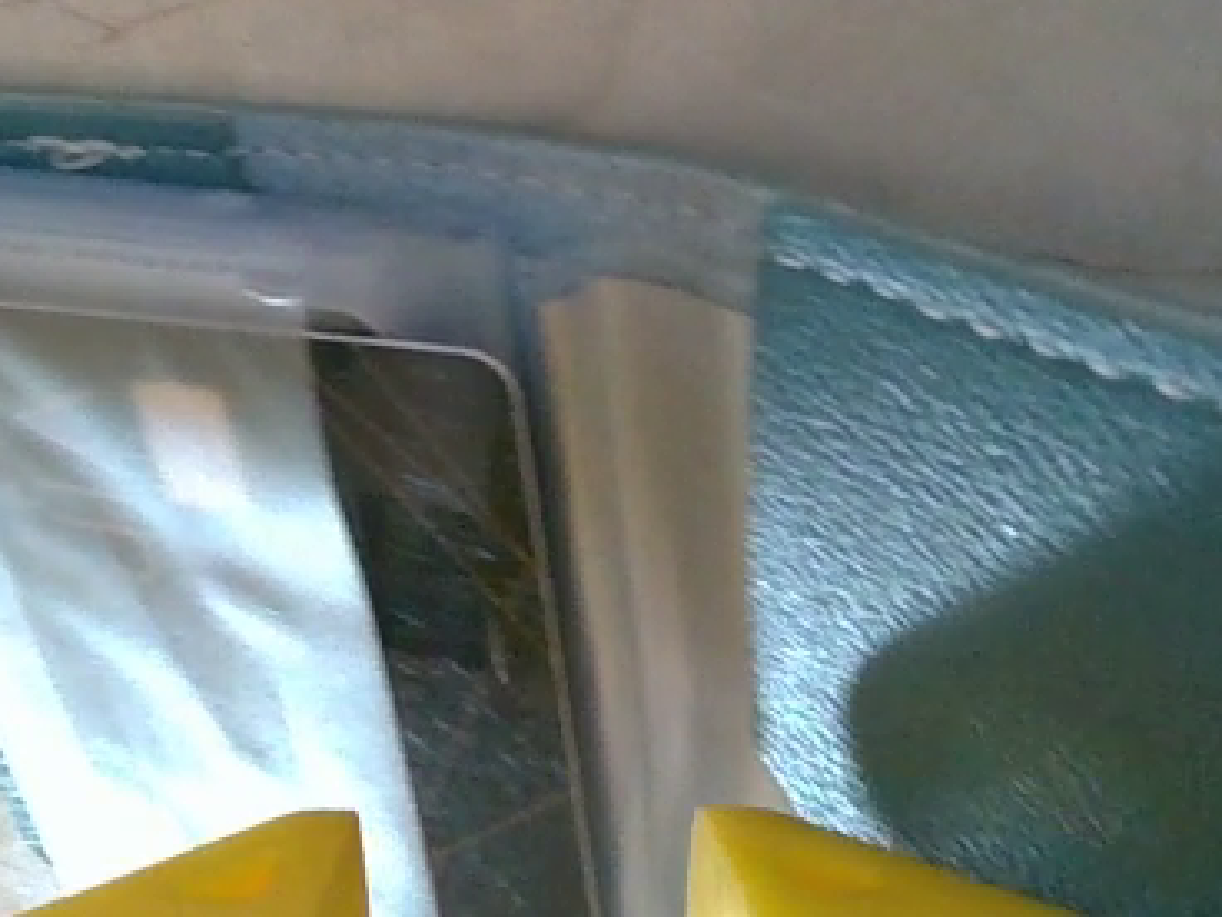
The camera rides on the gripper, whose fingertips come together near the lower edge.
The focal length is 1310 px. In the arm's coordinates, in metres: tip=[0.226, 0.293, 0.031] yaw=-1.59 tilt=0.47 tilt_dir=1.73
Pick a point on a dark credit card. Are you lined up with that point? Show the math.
Dark credit card: pixel (453, 679)
Spot straight below the gripper: (585, 769)
Error right in the picture ≈ -0.011 m
Error up in the picture ≈ 0.006 m
Picture right, in the arm's axes = (cos(yaw), sin(yaw)) = (cos(-1.59), sin(-1.59)) = (-0.019, -1.000)
Picture up, in the arm's axes = (-sin(yaw), cos(yaw)) = (1.000, -0.019)
Move = error right × picture right + error up × picture up = -0.011 × (-0.019, -1.000) + 0.006 × (1.000, -0.019) = (0.006, 0.011) m
Target = tip + move = (0.226, 0.293) + (0.006, 0.011) = (0.232, 0.304) m
Length of the move = √(0.006² + 0.011²) = 0.013 m
Lined up (within 0.02 m)? 0.013 < 0.02, so yes
